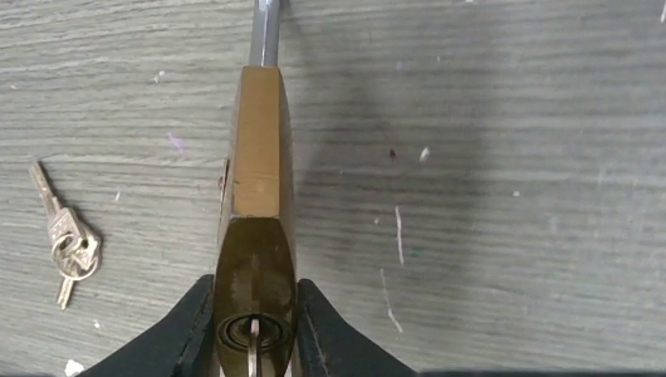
**Tell me the distance from the viewpoint to pixel 551,353.**
Somewhere near 6.1 inches.

**I want to know how far pixel 87,118 is from the camera.**
7.7 inches.

**Give me the difference in range between pixel 375,304 and pixel 623,132, the first being farther.**
About 1.0 inches.

**Please compute the straight-line distance between pixel 551,353 and pixel 375,304.**
They're about 2.0 inches apart.

